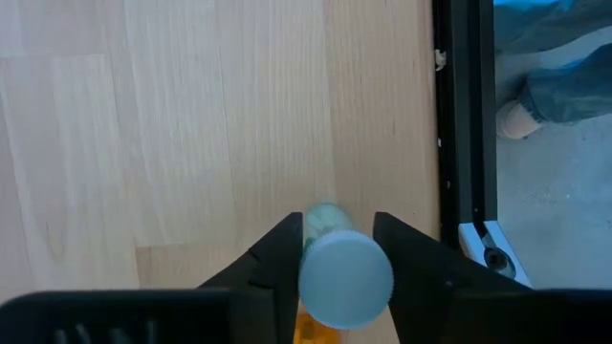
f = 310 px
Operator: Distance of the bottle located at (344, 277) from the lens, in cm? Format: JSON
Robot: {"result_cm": 8}
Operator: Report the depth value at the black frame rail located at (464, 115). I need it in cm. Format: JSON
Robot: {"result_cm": 14}
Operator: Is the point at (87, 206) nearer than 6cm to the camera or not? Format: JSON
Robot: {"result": false}
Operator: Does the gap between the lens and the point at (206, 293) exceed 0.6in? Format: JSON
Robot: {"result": true}
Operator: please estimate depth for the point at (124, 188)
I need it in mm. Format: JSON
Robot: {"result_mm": 139}
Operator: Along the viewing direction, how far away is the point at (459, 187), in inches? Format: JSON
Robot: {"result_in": 6}
